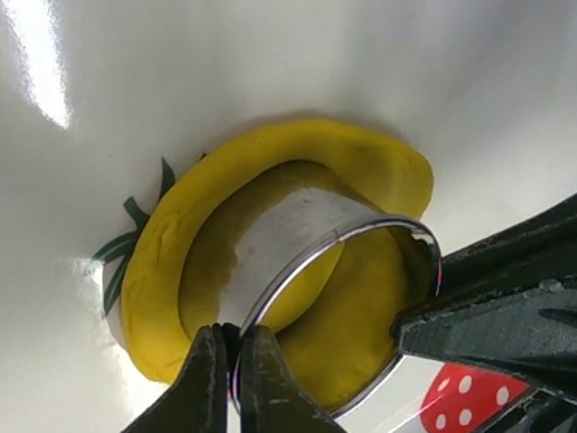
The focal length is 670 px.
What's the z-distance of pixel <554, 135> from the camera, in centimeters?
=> 22.9 cm
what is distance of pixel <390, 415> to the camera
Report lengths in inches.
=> 10.4 in
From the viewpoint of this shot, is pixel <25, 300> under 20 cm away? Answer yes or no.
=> yes
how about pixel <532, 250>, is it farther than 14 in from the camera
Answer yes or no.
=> no
